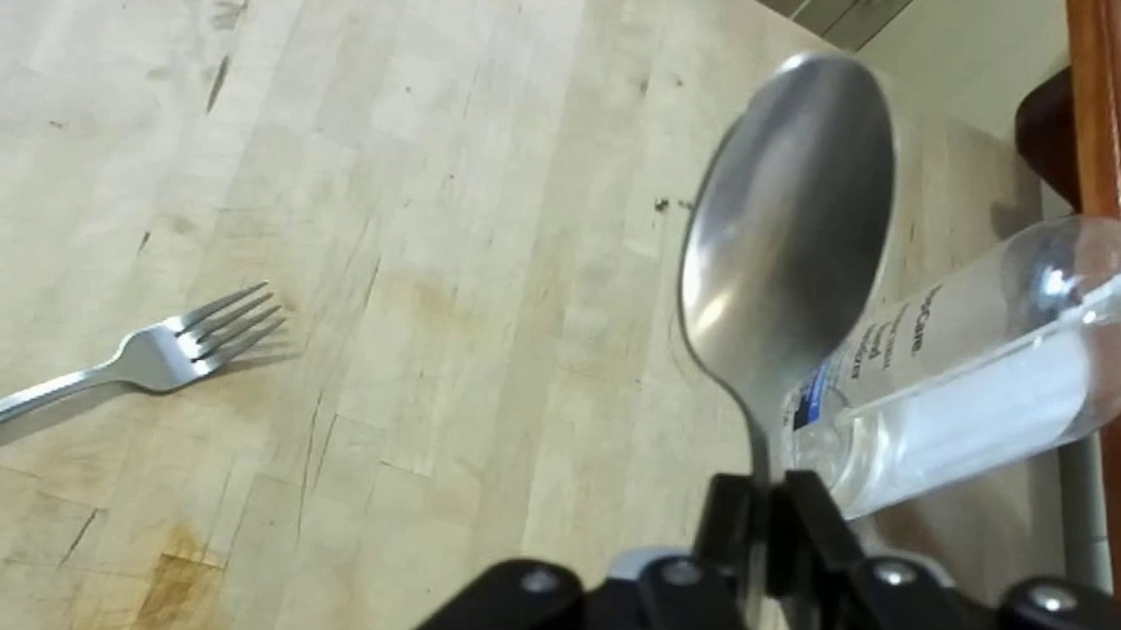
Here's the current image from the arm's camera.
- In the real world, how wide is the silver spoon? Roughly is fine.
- 3 cm
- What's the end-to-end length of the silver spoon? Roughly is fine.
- 6 cm
